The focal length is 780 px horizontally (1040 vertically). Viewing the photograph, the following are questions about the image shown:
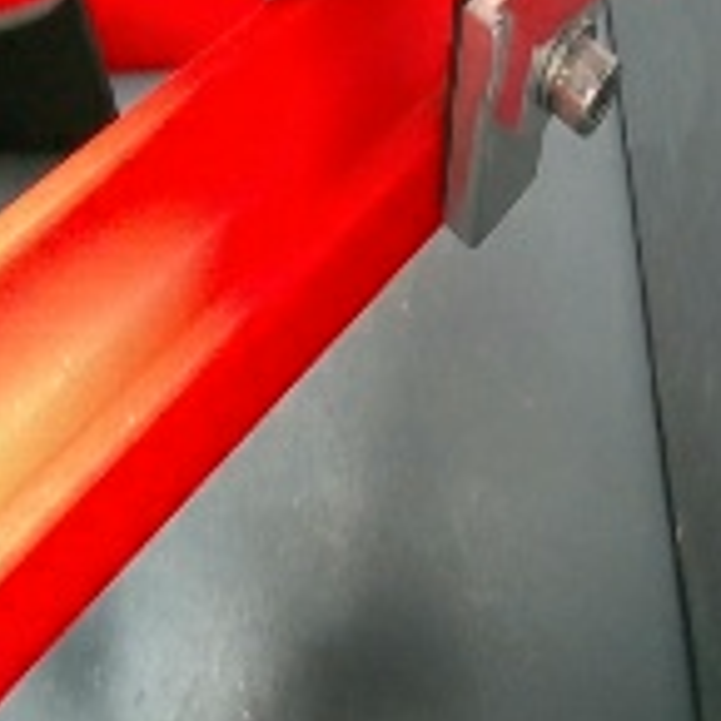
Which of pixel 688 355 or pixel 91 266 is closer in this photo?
pixel 91 266

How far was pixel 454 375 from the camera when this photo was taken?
279 mm

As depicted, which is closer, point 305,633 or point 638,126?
point 305,633

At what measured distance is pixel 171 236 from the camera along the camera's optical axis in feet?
0.433

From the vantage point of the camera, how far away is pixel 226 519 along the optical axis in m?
0.260

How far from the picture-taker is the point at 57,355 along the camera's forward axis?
12.3 centimetres

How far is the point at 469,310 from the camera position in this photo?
11.38 inches

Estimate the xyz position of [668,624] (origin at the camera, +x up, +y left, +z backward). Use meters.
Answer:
(-0.060, -0.093, -0.242)

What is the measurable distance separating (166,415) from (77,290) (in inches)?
0.83

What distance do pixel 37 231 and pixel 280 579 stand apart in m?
0.147

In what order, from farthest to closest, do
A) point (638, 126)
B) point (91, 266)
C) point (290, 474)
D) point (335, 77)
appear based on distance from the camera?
1. point (638, 126)
2. point (290, 474)
3. point (335, 77)
4. point (91, 266)

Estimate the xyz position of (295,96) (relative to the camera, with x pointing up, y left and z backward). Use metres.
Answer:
(0.038, 0.012, -0.145)

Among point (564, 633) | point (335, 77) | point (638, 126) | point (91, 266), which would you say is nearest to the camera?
point (91, 266)

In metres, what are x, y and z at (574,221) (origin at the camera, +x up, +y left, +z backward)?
(0.042, -0.085, -0.304)

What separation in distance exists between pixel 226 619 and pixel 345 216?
0.137 m

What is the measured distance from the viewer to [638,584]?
247 millimetres

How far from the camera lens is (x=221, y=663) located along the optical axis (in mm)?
241

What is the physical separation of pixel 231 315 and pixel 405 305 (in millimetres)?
164

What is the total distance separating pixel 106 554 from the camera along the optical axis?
132 millimetres

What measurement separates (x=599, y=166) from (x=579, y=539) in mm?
124

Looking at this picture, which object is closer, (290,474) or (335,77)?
(335,77)

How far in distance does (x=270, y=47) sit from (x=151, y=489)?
6.4cm

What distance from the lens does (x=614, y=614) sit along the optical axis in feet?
0.798
